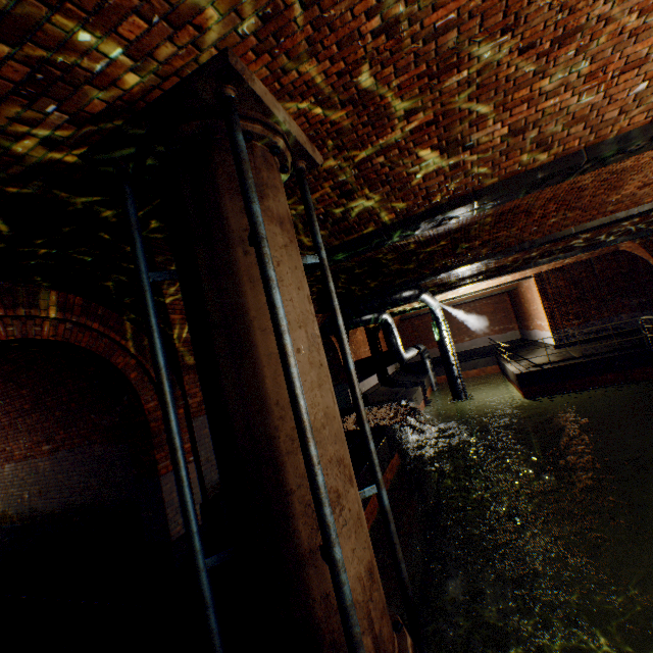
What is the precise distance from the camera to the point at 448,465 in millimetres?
18062

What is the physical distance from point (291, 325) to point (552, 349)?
18567 mm

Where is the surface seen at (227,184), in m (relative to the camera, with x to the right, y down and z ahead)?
(-0.73, -1.04, 2.38)

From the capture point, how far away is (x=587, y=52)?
2771 millimetres

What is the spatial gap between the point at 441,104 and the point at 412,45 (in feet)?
2.59

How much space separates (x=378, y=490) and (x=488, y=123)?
3743 millimetres

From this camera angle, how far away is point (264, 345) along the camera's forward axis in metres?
2.27

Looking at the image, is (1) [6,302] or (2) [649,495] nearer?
(1) [6,302]

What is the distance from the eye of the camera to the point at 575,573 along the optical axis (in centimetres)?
992

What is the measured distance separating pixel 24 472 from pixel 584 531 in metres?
17.5

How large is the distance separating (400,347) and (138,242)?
42.1 ft

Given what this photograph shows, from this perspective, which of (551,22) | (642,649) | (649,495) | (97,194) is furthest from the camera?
(649,495)

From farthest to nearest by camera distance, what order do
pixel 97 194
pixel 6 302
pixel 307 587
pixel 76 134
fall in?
pixel 6 302, pixel 97 194, pixel 76 134, pixel 307 587

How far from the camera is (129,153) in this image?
2.53 metres

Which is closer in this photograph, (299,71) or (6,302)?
(299,71)

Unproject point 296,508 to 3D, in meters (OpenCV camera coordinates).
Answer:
(-0.20, 1.20, 2.15)

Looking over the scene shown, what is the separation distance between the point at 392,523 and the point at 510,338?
2717 cm

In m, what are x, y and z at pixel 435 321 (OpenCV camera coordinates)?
(6.25, -0.26, 18.77)

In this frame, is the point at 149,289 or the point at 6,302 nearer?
the point at 149,289

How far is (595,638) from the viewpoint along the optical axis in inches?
306

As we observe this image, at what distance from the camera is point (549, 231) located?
26.5ft

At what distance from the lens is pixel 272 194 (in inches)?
102

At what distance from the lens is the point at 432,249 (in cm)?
800
